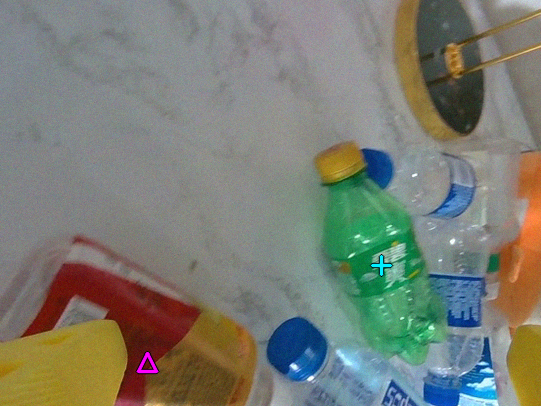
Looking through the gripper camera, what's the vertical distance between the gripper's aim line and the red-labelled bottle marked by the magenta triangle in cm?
3.3 down
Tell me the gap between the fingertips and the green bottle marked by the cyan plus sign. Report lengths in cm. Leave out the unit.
14.9
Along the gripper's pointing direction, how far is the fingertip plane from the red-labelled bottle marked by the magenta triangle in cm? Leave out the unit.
2.1
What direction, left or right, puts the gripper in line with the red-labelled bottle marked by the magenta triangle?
left
